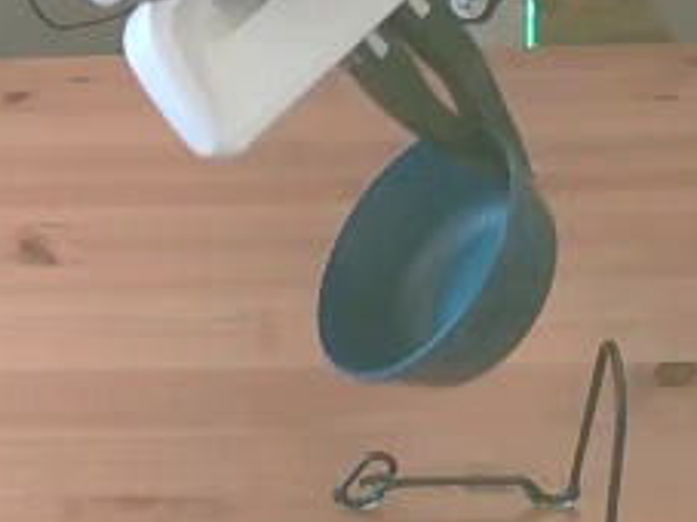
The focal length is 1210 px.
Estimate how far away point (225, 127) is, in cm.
49.0
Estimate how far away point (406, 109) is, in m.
0.54
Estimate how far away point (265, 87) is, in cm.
49.7
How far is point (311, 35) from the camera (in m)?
0.51
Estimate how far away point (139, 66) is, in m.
0.50
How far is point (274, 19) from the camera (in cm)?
50.1
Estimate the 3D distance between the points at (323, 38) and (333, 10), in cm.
1.3
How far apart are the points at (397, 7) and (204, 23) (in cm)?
8.9
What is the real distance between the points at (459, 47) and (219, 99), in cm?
11.6
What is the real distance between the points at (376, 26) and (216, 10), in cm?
7.3
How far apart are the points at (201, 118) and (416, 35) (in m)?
0.11
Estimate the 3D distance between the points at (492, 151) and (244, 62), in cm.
12.2
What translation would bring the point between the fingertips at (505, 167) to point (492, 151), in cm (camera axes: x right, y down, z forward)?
-0.8, -0.7, -1.4
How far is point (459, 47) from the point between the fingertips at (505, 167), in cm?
6.0
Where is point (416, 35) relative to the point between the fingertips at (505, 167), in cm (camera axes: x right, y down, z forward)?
-4.3, -5.8, -2.0
